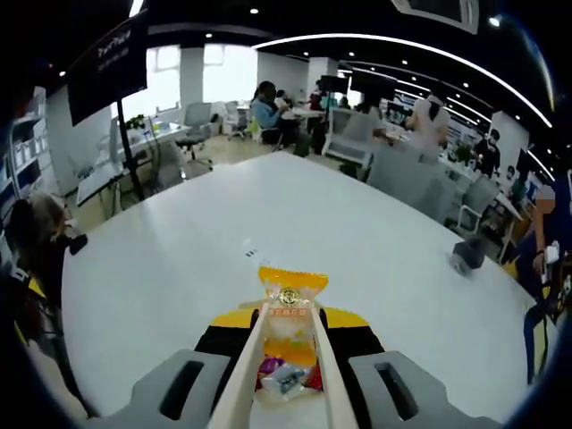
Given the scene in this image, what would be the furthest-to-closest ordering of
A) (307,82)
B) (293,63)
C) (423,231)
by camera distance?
1. (307,82)
2. (293,63)
3. (423,231)

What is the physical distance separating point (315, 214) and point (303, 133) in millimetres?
2039

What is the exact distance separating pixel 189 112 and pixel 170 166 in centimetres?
102.0

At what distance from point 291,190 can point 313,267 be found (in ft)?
1.12

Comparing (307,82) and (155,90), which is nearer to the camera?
(155,90)

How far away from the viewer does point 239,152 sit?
3.19 meters

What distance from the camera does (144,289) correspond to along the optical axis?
310 millimetres

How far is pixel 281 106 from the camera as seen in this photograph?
2.15 metres

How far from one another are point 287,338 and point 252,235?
1.269 ft

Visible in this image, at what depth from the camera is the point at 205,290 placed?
1.115 ft

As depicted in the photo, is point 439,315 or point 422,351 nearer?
point 422,351

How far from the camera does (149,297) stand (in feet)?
0.98

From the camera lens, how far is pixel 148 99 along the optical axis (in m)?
2.66

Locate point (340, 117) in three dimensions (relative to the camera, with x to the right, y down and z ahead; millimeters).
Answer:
(498, -995, 1583)

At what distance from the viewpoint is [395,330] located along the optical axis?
29.0 centimetres

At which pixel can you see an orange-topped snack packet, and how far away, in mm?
(290, 315), 114 mm

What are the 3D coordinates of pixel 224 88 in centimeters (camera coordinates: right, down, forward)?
(-167.8, -345.6, 383.2)

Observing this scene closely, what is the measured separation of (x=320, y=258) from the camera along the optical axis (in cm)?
43.6
